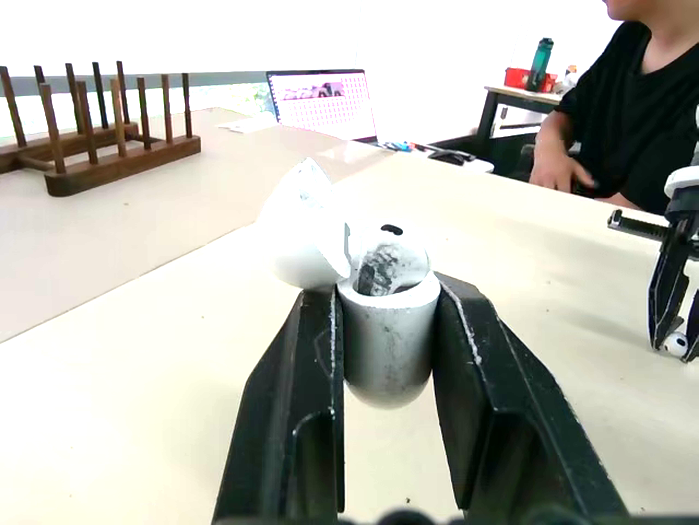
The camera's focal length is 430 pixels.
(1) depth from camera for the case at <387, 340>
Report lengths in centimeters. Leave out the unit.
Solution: 8.0
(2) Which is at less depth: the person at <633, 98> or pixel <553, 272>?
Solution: pixel <553, 272>
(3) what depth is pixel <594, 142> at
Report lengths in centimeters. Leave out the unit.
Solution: 91.2
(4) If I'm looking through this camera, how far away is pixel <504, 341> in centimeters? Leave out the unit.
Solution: 7.0
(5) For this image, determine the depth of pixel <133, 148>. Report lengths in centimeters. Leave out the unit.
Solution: 46.3
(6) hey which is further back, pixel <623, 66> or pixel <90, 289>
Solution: pixel <623, 66>
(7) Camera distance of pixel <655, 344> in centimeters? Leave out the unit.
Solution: 26.9
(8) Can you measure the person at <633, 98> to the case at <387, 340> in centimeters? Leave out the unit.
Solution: 103.8
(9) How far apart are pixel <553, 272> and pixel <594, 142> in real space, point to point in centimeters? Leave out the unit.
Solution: 71.0
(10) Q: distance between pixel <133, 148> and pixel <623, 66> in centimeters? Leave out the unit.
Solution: 95.2
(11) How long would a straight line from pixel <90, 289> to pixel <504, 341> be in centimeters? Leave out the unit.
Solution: 26.9
